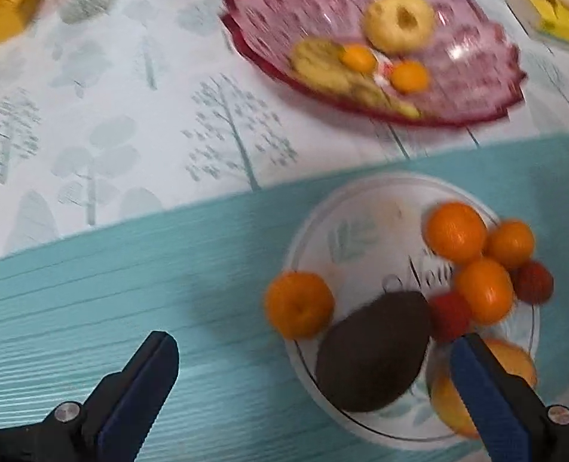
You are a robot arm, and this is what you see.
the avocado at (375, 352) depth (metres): 0.177
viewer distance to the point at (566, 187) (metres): 0.293
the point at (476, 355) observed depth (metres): 0.090
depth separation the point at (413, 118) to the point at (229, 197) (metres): 0.050
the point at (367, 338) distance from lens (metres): 0.180
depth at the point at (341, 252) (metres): 0.254
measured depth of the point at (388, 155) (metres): 0.291
